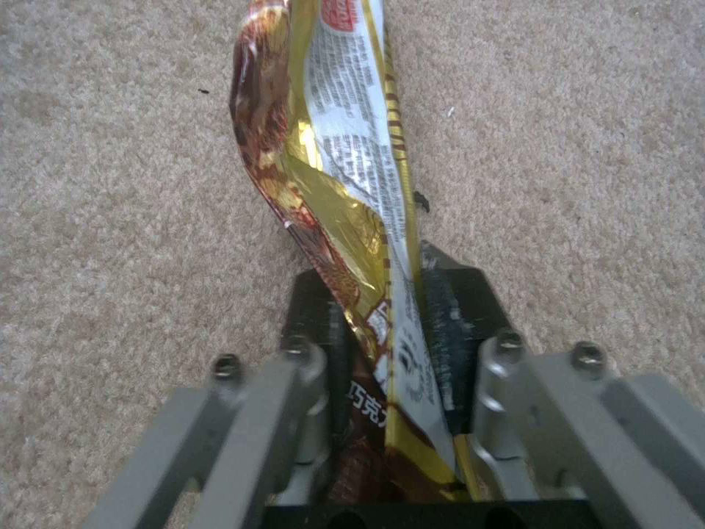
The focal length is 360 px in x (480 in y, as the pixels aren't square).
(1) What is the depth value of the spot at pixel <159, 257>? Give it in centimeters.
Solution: 15.7 cm
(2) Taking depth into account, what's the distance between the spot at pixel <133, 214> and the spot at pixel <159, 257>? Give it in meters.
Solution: 0.020 m
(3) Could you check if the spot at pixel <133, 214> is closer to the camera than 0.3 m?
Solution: yes
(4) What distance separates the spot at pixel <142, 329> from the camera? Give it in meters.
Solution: 0.145 m
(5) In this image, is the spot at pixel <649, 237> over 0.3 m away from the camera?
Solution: no
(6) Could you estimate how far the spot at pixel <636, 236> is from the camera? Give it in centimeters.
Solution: 18.8 cm
